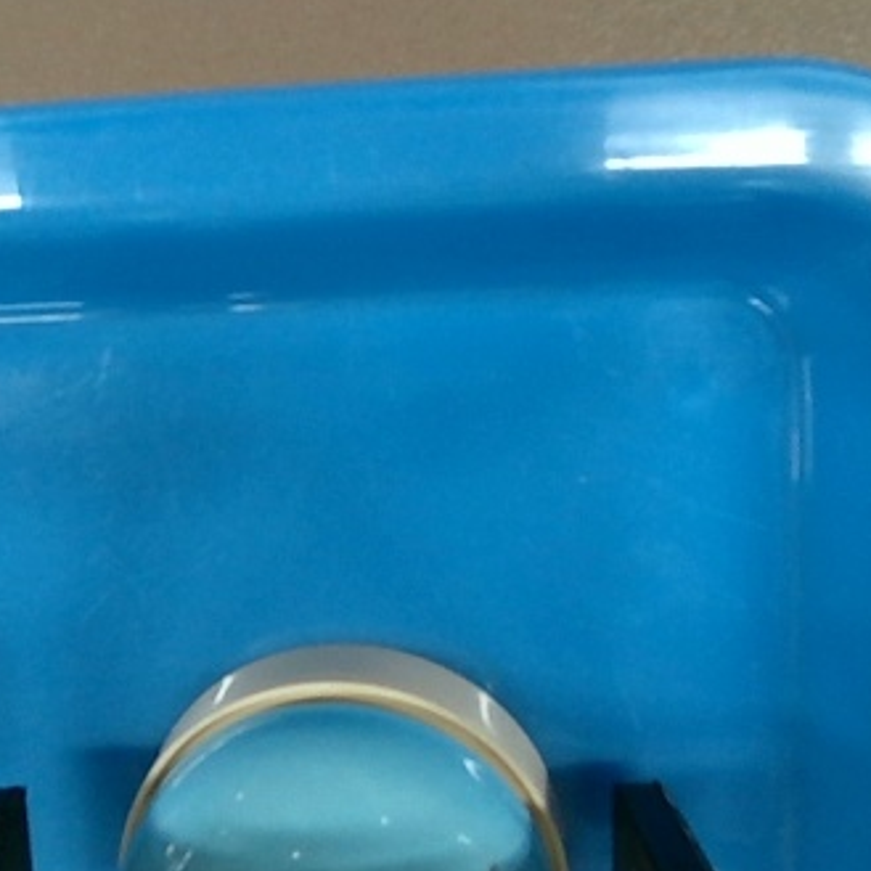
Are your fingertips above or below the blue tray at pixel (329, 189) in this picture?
below
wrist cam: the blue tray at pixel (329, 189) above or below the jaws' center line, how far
9.2 cm up
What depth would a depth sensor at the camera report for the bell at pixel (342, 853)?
approximately 12.1 cm
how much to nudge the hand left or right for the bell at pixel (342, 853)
0.5 cm to the right
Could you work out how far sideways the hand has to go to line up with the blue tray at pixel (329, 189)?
0.4 cm to the right
